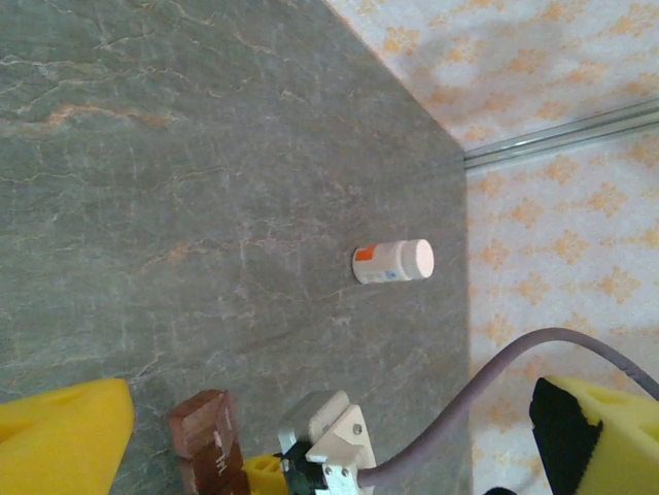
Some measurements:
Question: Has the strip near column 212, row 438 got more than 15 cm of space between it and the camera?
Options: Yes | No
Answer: Yes

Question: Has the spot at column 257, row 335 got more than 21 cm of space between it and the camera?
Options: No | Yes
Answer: Yes

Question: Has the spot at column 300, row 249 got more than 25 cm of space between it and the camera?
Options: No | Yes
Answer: Yes

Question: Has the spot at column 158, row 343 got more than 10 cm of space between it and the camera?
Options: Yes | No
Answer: Yes

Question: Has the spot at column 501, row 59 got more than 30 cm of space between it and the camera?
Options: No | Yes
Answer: Yes

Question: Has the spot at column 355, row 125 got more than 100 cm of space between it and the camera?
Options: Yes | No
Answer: No

